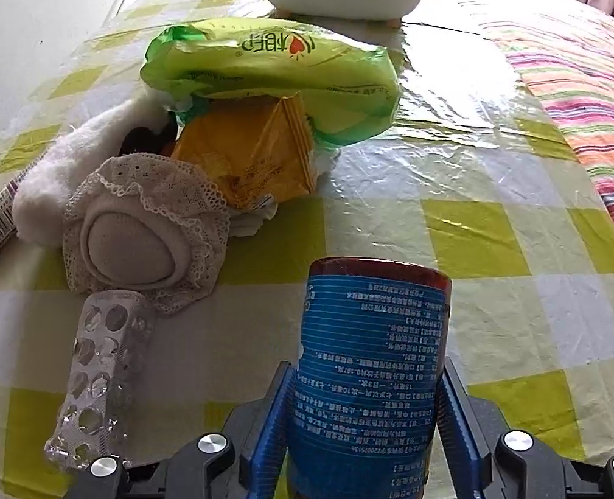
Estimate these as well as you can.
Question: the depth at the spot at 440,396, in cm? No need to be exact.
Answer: Maybe 9 cm.

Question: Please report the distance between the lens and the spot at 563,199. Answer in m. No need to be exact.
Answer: The camera is 0.22 m from the spot at 563,199.

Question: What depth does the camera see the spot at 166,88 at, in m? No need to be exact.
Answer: The spot at 166,88 sits about 0.15 m away.

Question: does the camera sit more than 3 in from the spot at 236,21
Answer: Yes.

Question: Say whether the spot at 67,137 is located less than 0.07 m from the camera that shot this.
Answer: No.

